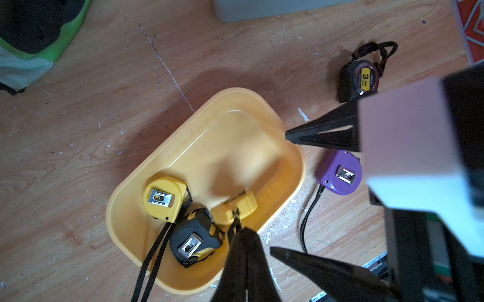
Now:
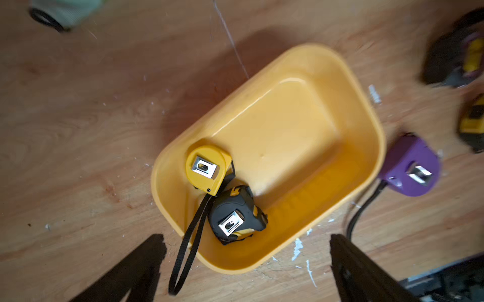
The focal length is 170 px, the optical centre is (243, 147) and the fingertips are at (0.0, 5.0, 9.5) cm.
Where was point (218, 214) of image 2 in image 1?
[177, 239]
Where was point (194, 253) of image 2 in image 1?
[153, 280]
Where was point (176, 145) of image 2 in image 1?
[129, 182]
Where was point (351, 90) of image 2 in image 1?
[273, 118]
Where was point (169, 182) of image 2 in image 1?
[126, 217]
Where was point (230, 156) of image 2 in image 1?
[185, 183]
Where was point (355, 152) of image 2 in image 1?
[289, 165]
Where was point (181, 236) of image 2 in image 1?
[139, 266]
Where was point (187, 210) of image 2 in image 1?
[148, 241]
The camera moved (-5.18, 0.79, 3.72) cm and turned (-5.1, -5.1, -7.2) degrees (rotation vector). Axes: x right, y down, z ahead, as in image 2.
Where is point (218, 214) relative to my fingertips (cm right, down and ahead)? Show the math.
Match in image 1: (177, 239)
Lens distortion: small
With the camera's turn undone = (177, 239) rotated by (5.1, 5.1, 7.2) degrees = (187, 211)
Shift in x = 187 - 218 = -31 px
Pixels from centre = 187 - 243 = -56 px
Depth = (focal length * move right - pixels from centre * move ahead) / shift = (170 * (-5.18) - (-56) * 3.72) / (-31) = (-880.6 - (-208.32)) / (-31) = -672.28 / (-31) = 21.7 cm
Right of the camera ≈ -3.2 cm
Down from the camera ≈ 8.0 cm
Offset = (right, down, depth) - fingertips = (-3.2, 8.0, 21.7) - (0.0, 5.0, 9.5) = (-3.2, 3.0, 12.2) cm
Between the fingers? no
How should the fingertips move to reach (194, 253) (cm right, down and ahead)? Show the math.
Match in image 1: (153, 280)
Lens distortion: small
With the camera's turn undone = (153, 280) rotated by (5.1, 5.1, 7.2) degrees = (163, 242)
Shift in x = 163 - 194 = -31 px
Pixels from centre = 163 - 243 = -80 px
Depth = (focal length * move right - pixels from centre * move ahead) / shift = (170 * (-5.18) - (-80) * 3.72) / (-31) = (-880.6 - (-297.6)) / (-31) = -583 / (-31) = 18.8 cm
Right of the camera ≈ -5.4 cm
Down from the camera ≈ 11.1 cm
Offset = (right, down, depth) - fingertips = (-5.4, 11.1, 18.8) - (0.0, 5.0, 9.5) = (-5.4, 6.1, 9.3) cm
Between the fingers? no
